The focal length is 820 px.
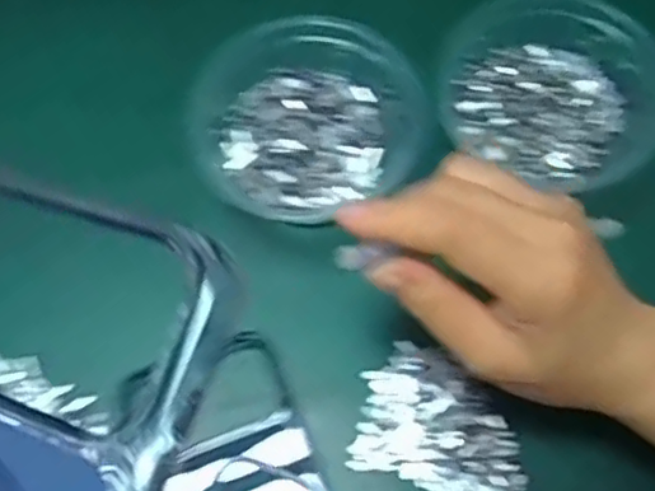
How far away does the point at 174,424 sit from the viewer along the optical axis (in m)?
0.399

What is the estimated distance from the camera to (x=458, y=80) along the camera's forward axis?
0.433 metres

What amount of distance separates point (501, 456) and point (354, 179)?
15.9 cm

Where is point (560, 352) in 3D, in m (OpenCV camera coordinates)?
(0.087, 0.040, 0.304)

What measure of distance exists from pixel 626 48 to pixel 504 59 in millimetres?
62

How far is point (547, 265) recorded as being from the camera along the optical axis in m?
0.287

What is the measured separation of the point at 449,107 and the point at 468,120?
12mm

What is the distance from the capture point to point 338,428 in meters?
0.393

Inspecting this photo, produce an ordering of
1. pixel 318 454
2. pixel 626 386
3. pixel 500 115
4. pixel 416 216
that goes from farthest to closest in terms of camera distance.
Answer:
pixel 500 115, pixel 318 454, pixel 626 386, pixel 416 216

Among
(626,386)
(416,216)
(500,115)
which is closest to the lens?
(416,216)

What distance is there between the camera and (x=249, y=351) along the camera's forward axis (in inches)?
16.11

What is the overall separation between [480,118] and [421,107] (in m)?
0.032

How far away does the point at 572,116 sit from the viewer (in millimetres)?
436

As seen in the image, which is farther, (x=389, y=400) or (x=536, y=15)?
(x=536, y=15)

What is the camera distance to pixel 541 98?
43.7 cm

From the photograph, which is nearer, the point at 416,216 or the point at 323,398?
the point at 416,216

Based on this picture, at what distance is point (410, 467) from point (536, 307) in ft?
0.429

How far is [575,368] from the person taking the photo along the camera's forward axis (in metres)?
0.312

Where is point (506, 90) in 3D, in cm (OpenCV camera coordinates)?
(9.5, -8.2, 43.8)

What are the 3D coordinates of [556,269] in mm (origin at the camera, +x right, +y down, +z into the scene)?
(80, 8, 287)

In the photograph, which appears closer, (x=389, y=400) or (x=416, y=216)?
(x=416, y=216)

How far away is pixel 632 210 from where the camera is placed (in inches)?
25.80

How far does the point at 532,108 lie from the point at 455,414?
16.6 centimetres
